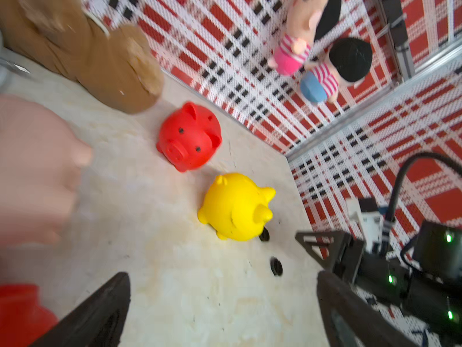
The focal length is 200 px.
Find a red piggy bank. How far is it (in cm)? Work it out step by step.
Position in the image: (189, 141)
Edges: (167, 159), (213, 113)
Span in pixels = √((213 - 167)² + (159 - 113)²) = 65 px
Real span ≈ 10.7 cm
Distance from the camera = focal length × real span / span in pixels = 200 × 10.7 / 65 = 32.9 cm
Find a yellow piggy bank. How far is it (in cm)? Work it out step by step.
Position in the image: (235, 210)
Edges: (205, 195), (266, 222)
Span in pixels = √((266 - 205)² + (222 - 195)²) = 67 px
Real span ≈ 10.7 cm
Distance from the camera = focal length × real span / span in pixels = 200 × 10.7 / 67 = 31.9 cm
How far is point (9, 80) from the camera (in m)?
0.24
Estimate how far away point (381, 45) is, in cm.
56.1
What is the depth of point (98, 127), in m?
0.30
